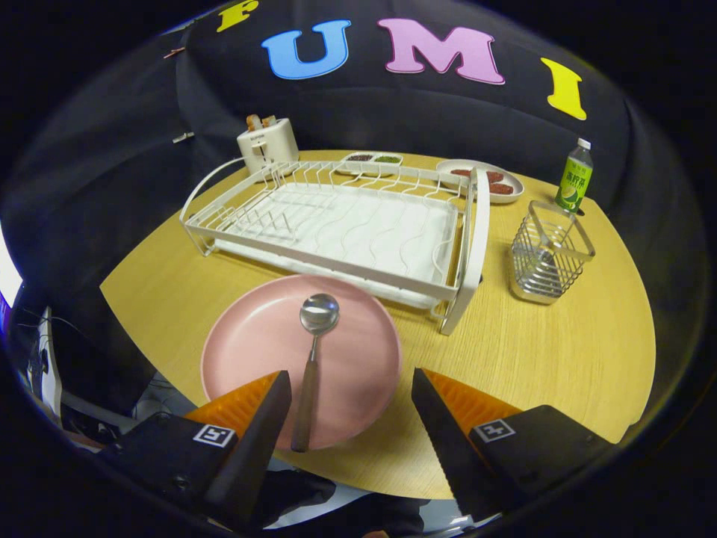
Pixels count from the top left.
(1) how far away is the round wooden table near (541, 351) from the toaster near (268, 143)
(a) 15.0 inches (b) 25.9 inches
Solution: (b) 25.9 inches
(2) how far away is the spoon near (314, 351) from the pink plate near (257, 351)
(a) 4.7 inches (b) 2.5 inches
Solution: (b) 2.5 inches
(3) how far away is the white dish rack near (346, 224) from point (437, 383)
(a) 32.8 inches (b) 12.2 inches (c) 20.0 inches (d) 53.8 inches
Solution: (b) 12.2 inches
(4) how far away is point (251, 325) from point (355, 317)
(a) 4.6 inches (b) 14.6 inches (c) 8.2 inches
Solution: (a) 4.6 inches
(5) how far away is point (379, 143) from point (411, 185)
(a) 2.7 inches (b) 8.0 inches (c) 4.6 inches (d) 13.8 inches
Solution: (d) 13.8 inches
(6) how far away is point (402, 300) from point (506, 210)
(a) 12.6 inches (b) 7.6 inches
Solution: (a) 12.6 inches
